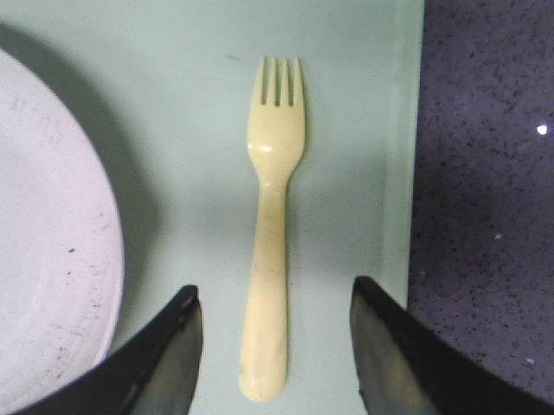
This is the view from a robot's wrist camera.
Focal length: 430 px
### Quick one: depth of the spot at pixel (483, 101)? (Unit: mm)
202 mm

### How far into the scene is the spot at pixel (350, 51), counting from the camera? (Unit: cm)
19.8 cm

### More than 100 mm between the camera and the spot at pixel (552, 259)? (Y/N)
Y

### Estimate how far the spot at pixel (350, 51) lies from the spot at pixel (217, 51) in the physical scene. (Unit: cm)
6.1 cm

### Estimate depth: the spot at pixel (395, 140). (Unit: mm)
196 mm

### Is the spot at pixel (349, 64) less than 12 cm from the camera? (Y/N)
N

